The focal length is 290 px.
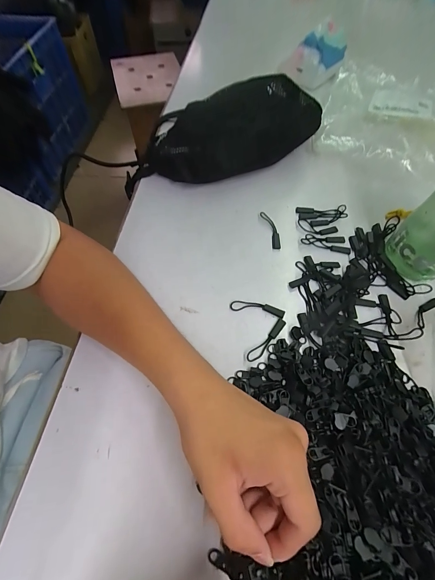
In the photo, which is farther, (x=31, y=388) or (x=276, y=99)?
(x=276, y=99)

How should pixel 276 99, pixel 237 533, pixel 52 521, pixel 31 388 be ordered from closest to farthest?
pixel 237 533
pixel 52 521
pixel 31 388
pixel 276 99

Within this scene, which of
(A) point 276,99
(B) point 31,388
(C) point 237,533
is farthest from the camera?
(A) point 276,99

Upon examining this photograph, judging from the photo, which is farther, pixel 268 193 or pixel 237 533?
pixel 268 193

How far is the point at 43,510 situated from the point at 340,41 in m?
0.821

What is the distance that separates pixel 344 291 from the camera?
32.8 cm

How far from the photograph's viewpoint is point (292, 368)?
0.279 metres

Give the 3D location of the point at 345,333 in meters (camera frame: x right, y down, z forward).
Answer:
(0.135, 0.046, 0.302)

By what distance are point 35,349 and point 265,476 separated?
0.347 meters

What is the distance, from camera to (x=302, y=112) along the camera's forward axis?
16.57 inches

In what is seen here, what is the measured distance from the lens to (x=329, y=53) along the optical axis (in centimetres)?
53.8

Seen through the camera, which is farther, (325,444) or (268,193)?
(268,193)

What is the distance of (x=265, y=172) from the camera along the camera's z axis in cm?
41.8

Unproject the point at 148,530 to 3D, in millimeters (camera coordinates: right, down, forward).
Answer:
(-55, 190, 227)

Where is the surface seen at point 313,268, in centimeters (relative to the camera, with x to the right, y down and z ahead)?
(11.6, -2.6, 34.8)

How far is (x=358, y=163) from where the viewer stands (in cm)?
41.9

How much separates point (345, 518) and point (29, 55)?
5.833ft

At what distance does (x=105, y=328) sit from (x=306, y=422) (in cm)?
19.6

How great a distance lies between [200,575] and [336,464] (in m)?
0.132

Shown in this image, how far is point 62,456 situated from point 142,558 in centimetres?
10.4

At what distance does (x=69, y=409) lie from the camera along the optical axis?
0.270m

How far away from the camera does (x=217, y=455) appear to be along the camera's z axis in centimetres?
17.1

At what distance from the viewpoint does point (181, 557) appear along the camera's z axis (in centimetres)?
21.9
